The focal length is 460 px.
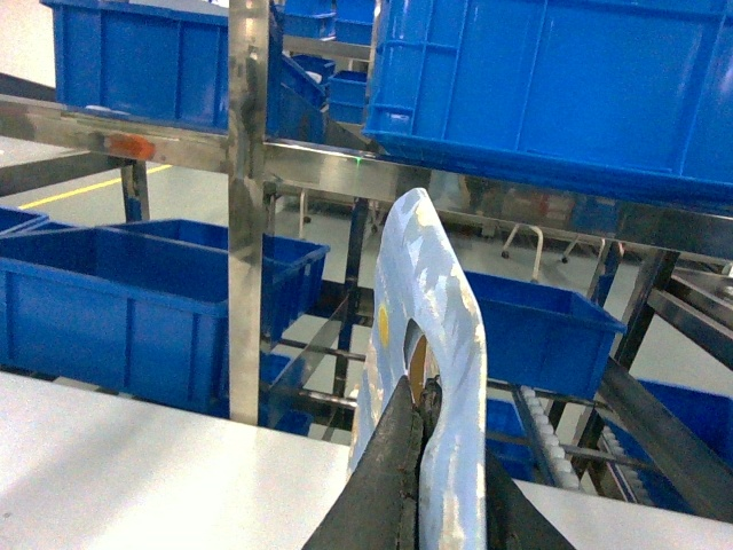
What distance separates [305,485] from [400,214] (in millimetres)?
457

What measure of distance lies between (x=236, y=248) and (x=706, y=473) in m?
0.750

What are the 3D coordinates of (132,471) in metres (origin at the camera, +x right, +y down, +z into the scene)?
(-0.266, 0.203, 0.500)

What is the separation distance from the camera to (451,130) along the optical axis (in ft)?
1.323

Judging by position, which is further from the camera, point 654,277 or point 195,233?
point 195,233

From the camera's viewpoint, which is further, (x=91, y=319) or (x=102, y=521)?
(x=91, y=319)

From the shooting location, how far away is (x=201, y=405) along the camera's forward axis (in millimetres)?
657

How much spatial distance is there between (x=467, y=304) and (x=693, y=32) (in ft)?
1.385

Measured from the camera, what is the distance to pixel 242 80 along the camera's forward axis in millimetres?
416

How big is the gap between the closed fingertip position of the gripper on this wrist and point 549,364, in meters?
0.935

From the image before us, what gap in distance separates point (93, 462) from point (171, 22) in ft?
2.081

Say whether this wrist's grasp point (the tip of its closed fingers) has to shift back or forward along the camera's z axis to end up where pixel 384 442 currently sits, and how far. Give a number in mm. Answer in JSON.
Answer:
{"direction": "back", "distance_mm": 26}

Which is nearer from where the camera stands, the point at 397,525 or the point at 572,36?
the point at 397,525

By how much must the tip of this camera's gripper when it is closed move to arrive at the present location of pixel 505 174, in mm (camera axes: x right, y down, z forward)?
(113, -127, 331)

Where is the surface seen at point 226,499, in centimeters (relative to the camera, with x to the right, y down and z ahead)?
(-15.7, 22.5, 48.2)

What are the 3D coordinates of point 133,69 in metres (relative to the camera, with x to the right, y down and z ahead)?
(-0.392, -0.351, 0.739)

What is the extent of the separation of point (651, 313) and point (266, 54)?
3.559ft

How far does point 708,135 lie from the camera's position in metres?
0.380

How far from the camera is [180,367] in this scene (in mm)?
647

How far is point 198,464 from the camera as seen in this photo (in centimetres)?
51.6

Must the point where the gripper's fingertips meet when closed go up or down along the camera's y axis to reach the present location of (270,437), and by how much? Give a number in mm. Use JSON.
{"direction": "down", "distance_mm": 162}

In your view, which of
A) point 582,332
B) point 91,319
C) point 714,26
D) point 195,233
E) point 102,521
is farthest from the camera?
point 195,233

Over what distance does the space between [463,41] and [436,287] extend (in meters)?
0.366

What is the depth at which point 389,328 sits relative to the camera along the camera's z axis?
127 millimetres

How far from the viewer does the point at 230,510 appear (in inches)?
18.50

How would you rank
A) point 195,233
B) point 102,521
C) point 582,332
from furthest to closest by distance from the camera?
point 195,233 > point 582,332 > point 102,521

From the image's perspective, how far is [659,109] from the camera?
0.382 meters
